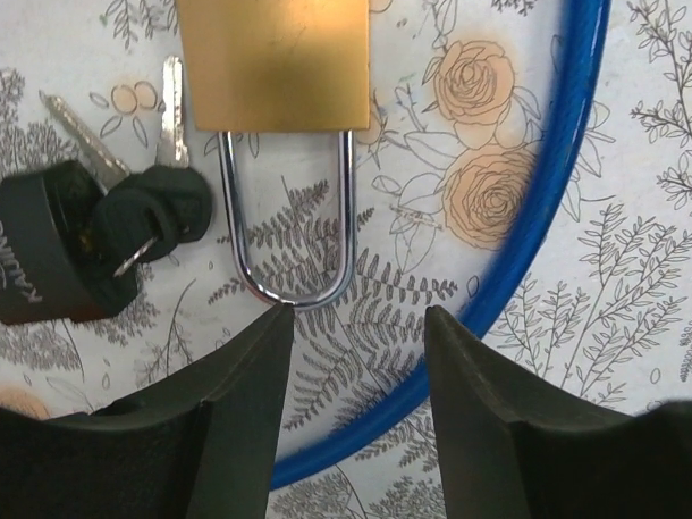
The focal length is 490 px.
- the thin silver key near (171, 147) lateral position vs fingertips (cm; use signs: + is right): -6.7
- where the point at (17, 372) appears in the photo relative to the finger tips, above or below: below
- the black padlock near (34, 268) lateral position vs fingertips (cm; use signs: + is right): -11.1
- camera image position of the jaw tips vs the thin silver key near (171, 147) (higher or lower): lower
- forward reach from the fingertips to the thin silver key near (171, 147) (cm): 5.8
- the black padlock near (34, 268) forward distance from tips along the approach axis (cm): 2.0
